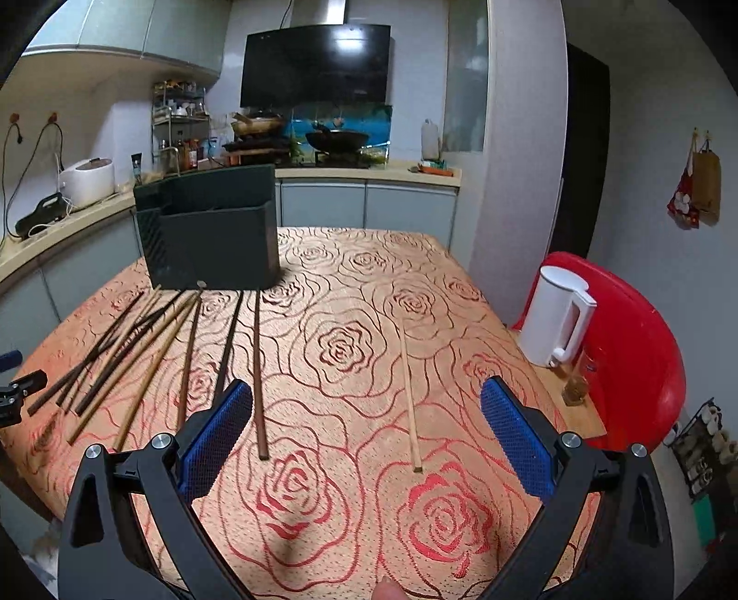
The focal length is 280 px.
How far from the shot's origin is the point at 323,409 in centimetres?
21.0

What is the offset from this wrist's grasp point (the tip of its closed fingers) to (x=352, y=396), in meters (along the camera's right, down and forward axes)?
(-0.012, 0.040, 0.094)

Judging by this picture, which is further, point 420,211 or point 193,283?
point 420,211

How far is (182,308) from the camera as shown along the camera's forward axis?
1.030 feet

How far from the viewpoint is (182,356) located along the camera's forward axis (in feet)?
0.795

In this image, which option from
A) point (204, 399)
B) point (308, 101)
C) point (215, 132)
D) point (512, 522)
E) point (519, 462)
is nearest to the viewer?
point (519, 462)

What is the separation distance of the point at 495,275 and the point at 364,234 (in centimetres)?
61.4

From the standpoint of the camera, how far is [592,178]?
142.6 centimetres

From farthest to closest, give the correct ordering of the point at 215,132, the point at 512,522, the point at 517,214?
1. the point at 215,132
2. the point at 517,214
3. the point at 512,522

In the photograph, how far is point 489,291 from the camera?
3.321ft

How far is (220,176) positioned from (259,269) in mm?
144

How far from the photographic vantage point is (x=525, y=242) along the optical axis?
0.901 meters

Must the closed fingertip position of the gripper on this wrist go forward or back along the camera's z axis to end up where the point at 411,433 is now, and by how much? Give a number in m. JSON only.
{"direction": "forward", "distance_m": 0.062}

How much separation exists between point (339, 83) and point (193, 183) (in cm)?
136.1

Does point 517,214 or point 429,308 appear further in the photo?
point 517,214

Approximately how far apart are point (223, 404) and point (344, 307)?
256 millimetres

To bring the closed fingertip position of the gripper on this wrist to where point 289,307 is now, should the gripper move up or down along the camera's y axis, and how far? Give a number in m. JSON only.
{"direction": "up", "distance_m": 0.031}

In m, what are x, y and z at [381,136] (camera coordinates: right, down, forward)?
(0.086, -0.975, 1.463)

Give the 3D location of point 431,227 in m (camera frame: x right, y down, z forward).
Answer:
(0.279, -0.325, 1.180)

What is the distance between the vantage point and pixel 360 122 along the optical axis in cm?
142.3

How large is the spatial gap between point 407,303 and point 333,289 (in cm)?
10.1

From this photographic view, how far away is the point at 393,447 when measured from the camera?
0.183 meters

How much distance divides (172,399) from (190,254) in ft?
0.711

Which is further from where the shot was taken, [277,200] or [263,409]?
[277,200]

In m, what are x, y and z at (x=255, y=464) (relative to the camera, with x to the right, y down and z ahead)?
(-0.076, 0.110, 0.160)

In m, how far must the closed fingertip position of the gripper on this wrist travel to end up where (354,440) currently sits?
0.085

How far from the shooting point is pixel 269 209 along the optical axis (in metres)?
0.344
